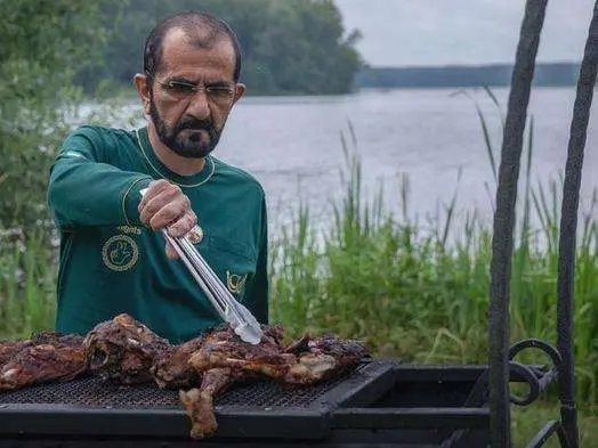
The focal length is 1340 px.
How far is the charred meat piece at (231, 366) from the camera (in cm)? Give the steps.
Endpoints: (212, 331), (211, 435)
Actual span ≈ 19.7 cm
Apparent span = √((212 − 211)² + (435 − 331)²) = 104 px
Depth = focal length × actual span / apparent span = 1340 × 19.7 / 104 = 253.8 cm
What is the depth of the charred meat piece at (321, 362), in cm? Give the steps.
Endpoints: (286, 352), (368, 352)
Actual span ≈ 16.2 cm
Apparent span = 368 − 286 = 82 px
Depth = focal length × actual span / apparent span = 1340 × 16.2 / 82 = 264.7 cm
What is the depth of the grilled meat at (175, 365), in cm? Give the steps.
Endpoints: (151, 371), (200, 371)
Actual span ≈ 9.1 cm
Apparent span = 200 − 151 = 49 px
Depth = focal length × actual span / apparent span = 1340 × 9.1 / 49 = 248.9 cm
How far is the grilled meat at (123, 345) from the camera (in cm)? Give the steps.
Endpoints: (85, 336), (153, 379)
Actual span ≈ 15.4 cm
Apparent span = √((153 − 85)² + (379 − 336)²) = 80 px
Depth = focal length × actual span / apparent span = 1340 × 15.4 / 80 = 257.9 cm
